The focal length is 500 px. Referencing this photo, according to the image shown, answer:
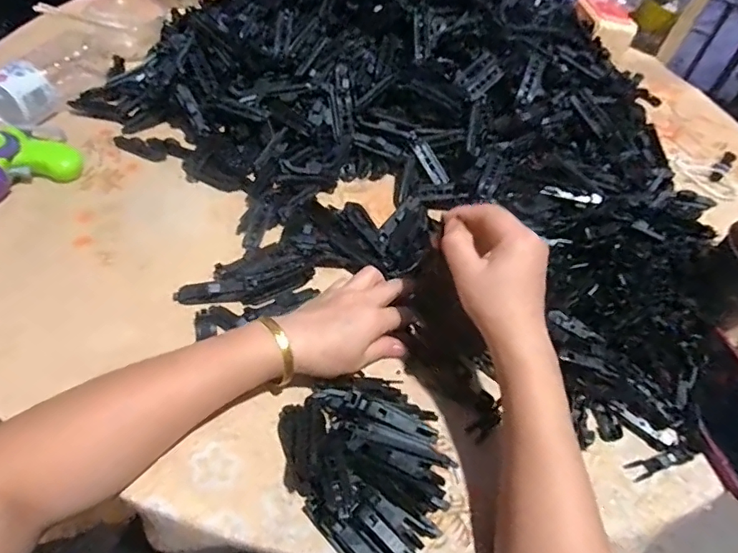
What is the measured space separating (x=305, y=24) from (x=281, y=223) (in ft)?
0.902

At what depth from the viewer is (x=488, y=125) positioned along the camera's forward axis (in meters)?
0.588

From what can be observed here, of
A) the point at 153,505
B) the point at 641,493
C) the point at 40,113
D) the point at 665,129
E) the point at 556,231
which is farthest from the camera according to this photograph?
the point at 665,129

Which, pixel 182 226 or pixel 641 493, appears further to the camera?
pixel 182 226

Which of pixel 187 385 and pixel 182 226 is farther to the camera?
pixel 182 226

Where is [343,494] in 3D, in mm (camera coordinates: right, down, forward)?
(-18, 149, 337)

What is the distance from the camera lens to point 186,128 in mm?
602

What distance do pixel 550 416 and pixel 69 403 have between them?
315 millimetres

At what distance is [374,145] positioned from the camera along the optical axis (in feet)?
1.934

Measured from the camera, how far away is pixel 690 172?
0.680m

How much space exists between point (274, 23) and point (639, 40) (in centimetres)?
173.6

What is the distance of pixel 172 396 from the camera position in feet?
1.130

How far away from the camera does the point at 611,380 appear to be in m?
0.430

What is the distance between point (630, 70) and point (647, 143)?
292 millimetres

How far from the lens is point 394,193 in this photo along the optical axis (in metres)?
0.586

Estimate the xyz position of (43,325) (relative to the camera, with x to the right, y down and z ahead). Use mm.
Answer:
(-285, 43, 421)

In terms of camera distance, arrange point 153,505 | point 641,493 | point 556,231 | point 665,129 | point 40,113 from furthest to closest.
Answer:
point 665,129
point 40,113
point 556,231
point 641,493
point 153,505

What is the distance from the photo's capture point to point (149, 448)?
0.341 meters

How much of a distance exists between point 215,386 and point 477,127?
41.5 centimetres

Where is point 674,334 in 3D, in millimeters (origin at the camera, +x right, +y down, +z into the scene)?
(272, 51, 454)

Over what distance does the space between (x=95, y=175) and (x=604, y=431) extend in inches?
22.36

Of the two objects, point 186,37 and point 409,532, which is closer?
point 409,532

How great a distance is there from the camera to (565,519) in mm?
300
